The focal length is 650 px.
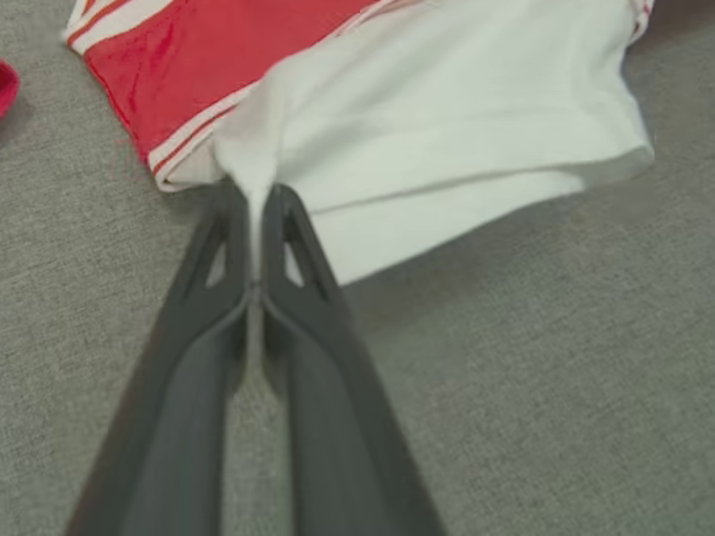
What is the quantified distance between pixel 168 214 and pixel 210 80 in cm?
5.3

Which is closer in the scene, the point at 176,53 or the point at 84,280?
the point at 84,280

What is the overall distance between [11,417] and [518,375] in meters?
0.151

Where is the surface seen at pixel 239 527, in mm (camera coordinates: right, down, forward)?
(-32, 69, 180)

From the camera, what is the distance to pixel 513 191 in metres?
0.148

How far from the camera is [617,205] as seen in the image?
0.794 ft

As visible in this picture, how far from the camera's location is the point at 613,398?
8.59 inches

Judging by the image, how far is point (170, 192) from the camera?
0.684ft

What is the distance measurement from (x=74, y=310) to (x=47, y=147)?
6.3 centimetres

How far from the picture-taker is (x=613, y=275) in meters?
0.232

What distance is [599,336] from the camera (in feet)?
0.733

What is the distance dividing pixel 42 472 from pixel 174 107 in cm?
12.2

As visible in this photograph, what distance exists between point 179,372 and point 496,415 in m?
0.153

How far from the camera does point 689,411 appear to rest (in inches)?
8.76

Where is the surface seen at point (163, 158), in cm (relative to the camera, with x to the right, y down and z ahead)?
(-6.3, -3.5, 20.1)

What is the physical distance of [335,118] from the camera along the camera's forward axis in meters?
0.134

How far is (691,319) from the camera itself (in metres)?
0.233

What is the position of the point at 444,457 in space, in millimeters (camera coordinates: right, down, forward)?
(24, 53, 200)

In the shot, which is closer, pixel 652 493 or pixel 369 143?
pixel 369 143

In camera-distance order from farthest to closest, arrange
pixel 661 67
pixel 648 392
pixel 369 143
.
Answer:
pixel 661 67, pixel 648 392, pixel 369 143

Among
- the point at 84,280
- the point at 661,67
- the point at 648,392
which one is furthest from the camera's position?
the point at 661,67

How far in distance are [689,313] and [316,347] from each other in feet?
0.625

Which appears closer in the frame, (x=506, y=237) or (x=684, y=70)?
(x=506, y=237)
